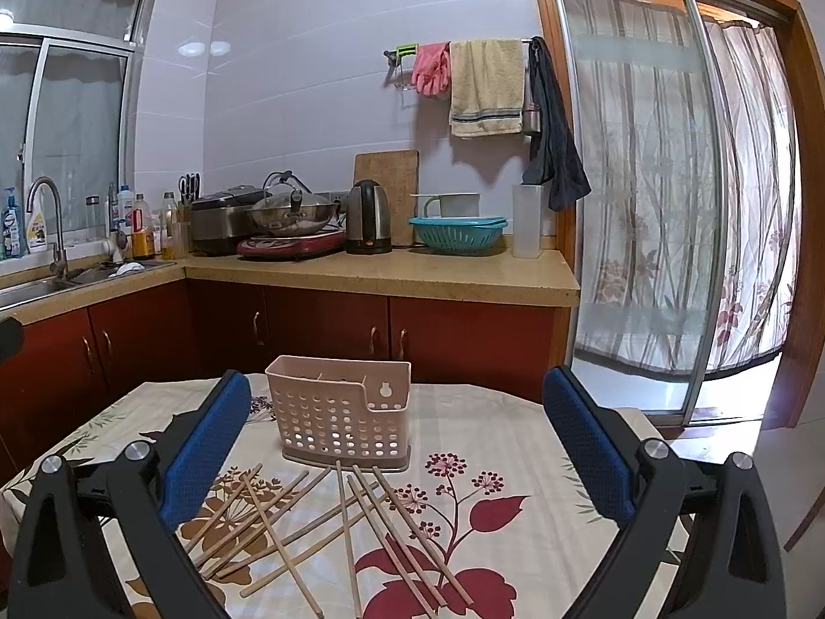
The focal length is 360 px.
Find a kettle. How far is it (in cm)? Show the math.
Location: (367, 212)
Opposite edges: (346, 217), (390, 217)
Span in the image = 390 - 346 = 44 px
True span ≈ 13.7 cm
Distance from the camera = focal length * true span / span in the image = 360 * 13.7 / 44 = 112.1 cm
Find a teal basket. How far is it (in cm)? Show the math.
Location: (448, 235)
Opposite edges: (417, 236), (499, 236)
Span in the image = 499 - 417 = 82 px
True span ≈ 24.5 cm
Distance from the camera = focal length * true span / span in the image = 360 * 24.5 / 82 = 107.6 cm
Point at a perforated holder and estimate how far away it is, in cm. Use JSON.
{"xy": [344, 410], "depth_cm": 41.8}
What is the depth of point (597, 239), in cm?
126.4
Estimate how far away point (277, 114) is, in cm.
144.5
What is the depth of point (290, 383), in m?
0.420
